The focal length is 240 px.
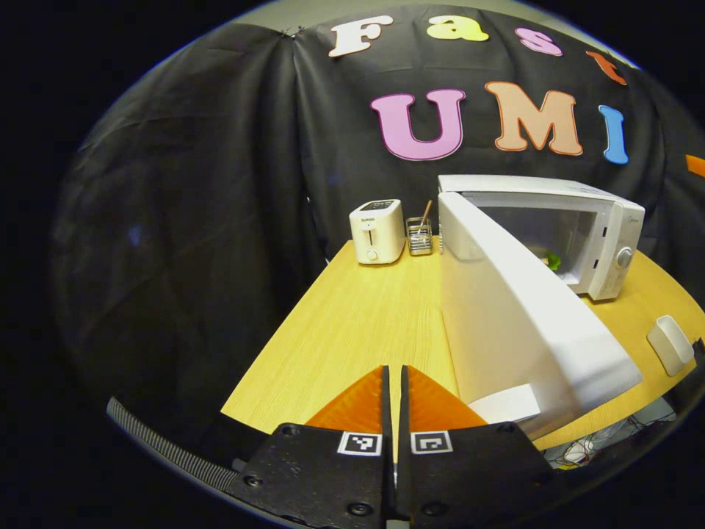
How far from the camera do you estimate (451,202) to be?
26.4cm

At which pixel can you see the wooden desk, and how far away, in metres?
(358, 330), 0.401 metres

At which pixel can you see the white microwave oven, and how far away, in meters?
[584, 220], 0.251 meters

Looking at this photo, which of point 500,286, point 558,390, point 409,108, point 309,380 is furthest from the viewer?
point 409,108

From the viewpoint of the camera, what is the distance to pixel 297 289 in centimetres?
84.4

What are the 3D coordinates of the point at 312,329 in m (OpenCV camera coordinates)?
(-0.080, 0.138, 0.427)

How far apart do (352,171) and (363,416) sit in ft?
2.592

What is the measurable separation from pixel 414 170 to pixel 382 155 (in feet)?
0.393

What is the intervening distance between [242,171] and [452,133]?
62.2 cm

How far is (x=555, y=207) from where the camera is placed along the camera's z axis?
0.810 feet

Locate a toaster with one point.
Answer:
(377,231)

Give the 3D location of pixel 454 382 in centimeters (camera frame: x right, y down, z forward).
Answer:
(12.8, 18.0, 25.4)

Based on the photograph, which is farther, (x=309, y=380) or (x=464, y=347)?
(x=309, y=380)

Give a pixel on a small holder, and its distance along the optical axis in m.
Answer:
(419, 235), 0.616 m

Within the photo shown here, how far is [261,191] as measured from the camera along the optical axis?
0.653m

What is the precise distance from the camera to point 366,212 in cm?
58.0

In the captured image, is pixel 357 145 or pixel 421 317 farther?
pixel 357 145

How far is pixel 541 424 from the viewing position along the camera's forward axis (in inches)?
2.20

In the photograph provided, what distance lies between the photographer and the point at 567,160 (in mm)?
441

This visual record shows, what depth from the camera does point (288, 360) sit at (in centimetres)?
35.9

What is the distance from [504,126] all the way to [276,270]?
2.888 feet
